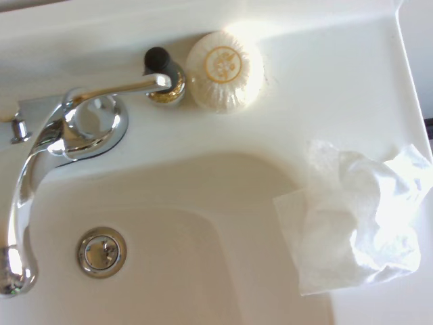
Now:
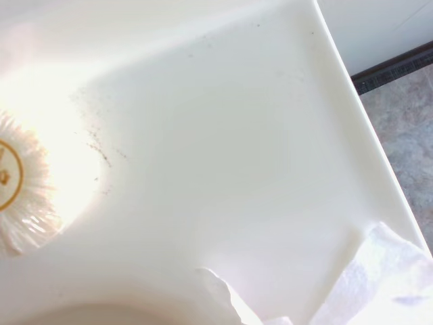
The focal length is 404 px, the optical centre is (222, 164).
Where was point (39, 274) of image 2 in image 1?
[223, 128]
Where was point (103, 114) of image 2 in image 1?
[270, 56]
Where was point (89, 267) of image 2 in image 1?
[248, 131]
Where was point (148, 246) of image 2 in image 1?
[280, 128]
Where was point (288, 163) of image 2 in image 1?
[365, 102]
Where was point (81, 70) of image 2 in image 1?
[264, 31]
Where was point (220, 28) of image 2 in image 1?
[341, 25]
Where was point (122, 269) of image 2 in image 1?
[265, 136]
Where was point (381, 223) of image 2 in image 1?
[411, 145]
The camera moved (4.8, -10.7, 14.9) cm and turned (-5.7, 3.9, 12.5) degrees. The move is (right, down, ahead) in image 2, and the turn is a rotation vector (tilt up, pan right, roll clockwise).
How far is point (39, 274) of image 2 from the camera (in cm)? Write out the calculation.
Same point in image 1: (223, 128)
Lens distortion: small
Corrected for the turn = (223, 128) rotated by (5.7, -3.9, -12.5) degrees = (183, 91)
Parallax in y = 91 - 274 = -183 px
Pixels from centre = 91 - 164 = -73 px
Depth = (focal length × move down - pixels from centre × move ahead) / parallax = (404 × (-10.7) - (-73) × 14.9) / (-183) = (-4322.8 - (-1087.7)) / (-183) = -3235.1 / (-183) = 17.7 cm
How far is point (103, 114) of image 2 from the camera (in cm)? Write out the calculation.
Same point in image 1: (270, 56)
Lens distortion: small
Corrected for the turn = (270, 56) rotated by (5.7, -3.9, -12.5) degrees = (214, 7)
Parallax in x = 214 - 103 = 111 px
Pixels from centre = 214 - 222 = -8 px
Depth = (focal length × move right - pixels from centre × move ahead) / parallax = (404 × 4.8 - (-8) × 14.9) / 111 = (1939.2 - (-119.2)) / 111 = 2058.4 / 111 = 18.5 cm
